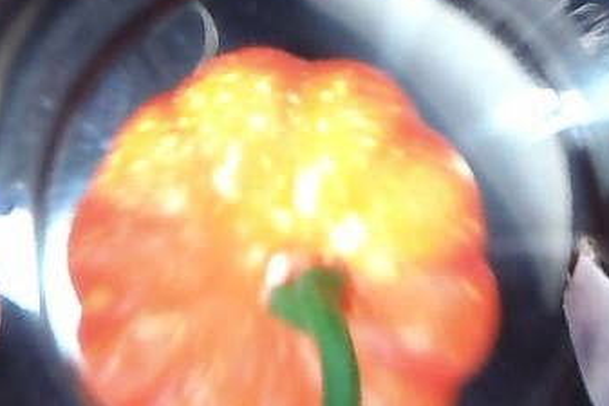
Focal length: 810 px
Operator: What move in the plane perpendicular to the gripper's axis makes the tool tip face the pumpkin seen at (x=281, y=271) head-on? Use a full sentence.
Robot: The in-plane displacement between the gripper axis and the pumpkin seen at (x=281, y=271) amounts to 1 mm to the left and 6 mm up.
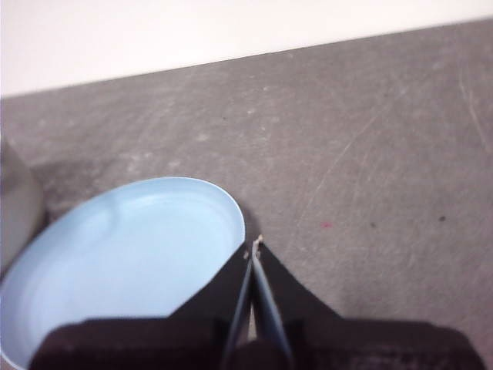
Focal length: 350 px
Operator: What move in the plane perpendicular to the gripper's axis makes the tool tip face the blue plate seen at (x=129, y=254) head-on? Use a full sentence.
Robot: The in-plane displacement between the gripper axis and the blue plate seen at (x=129, y=254) amounts to 111 mm to the left and 101 mm down.
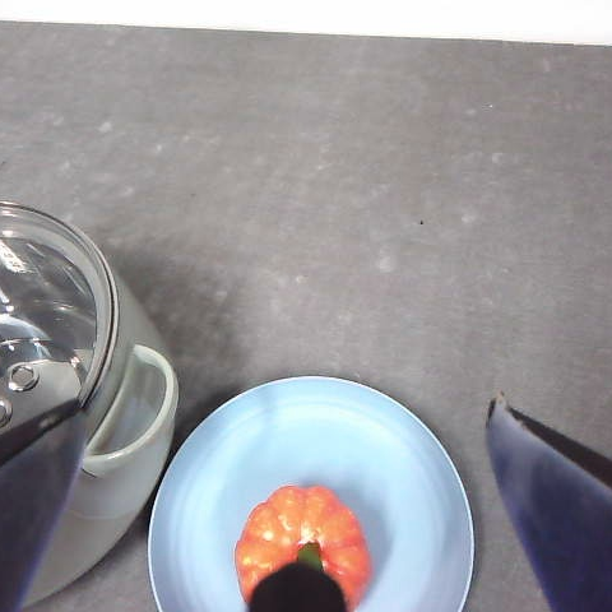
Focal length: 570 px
Operator: What move in the plane perpendicular to the gripper's axis makes the tool tip face the blue plate seen at (x=335, y=434) head-on? Use a full sentence.
Robot: The in-plane displacement between the gripper axis and the blue plate seen at (x=335, y=434) amounts to 35 mm to the right and 162 mm down.
